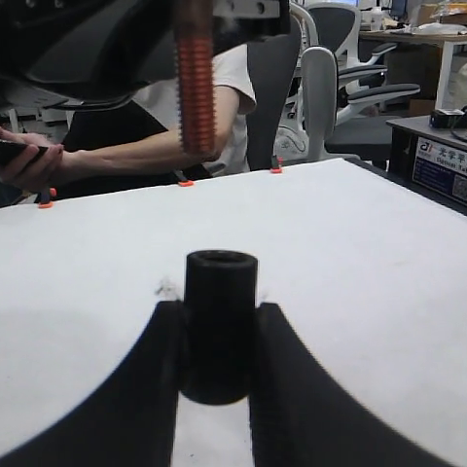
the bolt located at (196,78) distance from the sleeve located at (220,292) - 5 cm
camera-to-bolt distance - 9 cm
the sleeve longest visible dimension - 3 cm
